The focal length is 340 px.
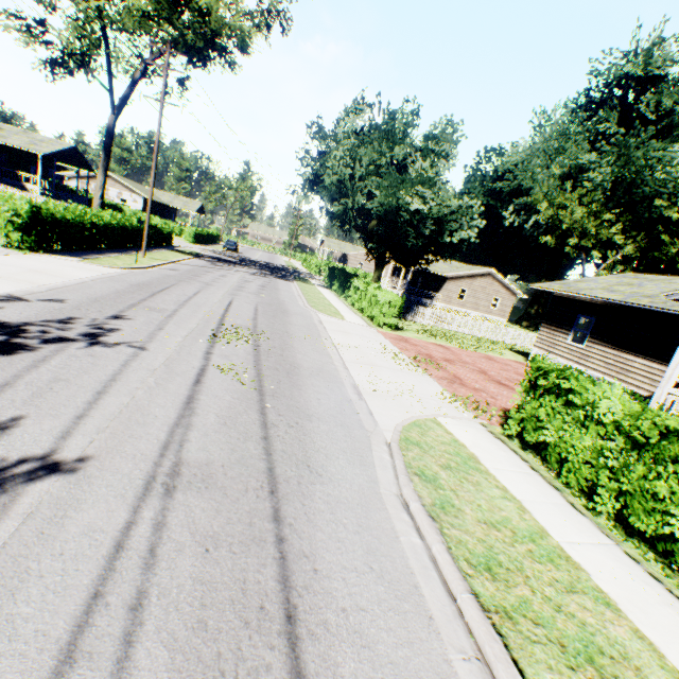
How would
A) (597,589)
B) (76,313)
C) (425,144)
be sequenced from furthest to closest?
(425,144) > (76,313) > (597,589)

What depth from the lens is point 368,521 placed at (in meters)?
4.46

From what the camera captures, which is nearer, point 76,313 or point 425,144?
point 76,313

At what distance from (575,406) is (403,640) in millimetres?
5855

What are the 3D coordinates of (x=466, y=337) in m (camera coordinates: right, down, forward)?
(9.16, -0.11, 24.53)

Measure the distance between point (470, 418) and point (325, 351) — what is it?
5.05 meters

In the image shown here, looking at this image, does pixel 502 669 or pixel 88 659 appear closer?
pixel 88 659

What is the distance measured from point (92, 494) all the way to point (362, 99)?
25.2 m

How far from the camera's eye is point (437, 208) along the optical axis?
21.0 m

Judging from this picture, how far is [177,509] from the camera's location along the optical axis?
384 cm

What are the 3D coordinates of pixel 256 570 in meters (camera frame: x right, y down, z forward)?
(-0.83, 2.31, 3.39)

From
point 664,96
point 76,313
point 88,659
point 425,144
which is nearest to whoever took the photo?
point 88,659

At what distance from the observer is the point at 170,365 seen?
24.3 ft

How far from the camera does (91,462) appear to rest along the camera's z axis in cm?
420

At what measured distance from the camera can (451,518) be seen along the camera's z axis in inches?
188

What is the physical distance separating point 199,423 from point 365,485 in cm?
284

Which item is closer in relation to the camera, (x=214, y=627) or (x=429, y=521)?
(x=214, y=627)

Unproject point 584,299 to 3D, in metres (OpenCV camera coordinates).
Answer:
(12.75, -2.07, 17.70)

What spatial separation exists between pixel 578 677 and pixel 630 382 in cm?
1577

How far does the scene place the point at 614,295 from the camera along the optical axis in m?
15.6

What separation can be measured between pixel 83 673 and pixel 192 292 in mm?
14676

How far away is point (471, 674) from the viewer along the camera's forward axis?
2994 millimetres

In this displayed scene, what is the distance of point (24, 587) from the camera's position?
108 inches
